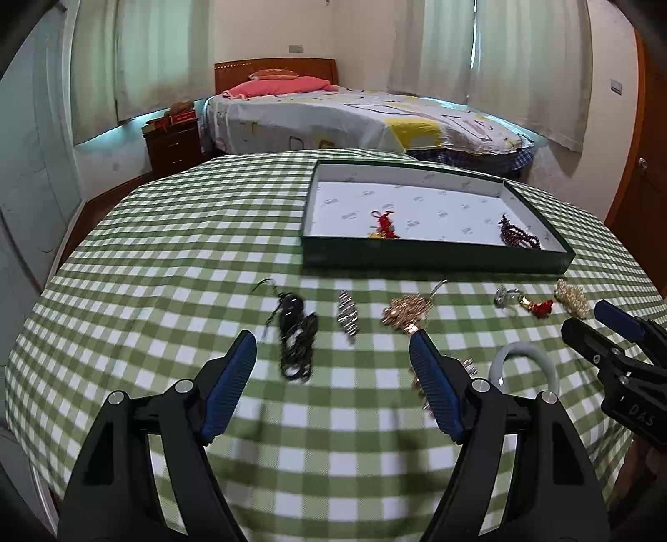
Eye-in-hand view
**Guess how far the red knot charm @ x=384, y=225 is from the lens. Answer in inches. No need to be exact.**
~11in

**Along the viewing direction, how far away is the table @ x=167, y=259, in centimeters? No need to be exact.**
~24cm

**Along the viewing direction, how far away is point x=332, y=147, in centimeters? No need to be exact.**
~71cm

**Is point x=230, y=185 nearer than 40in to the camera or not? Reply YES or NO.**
YES

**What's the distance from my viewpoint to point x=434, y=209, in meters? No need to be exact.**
~0.33m

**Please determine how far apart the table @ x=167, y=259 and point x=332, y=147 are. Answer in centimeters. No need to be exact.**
~61cm

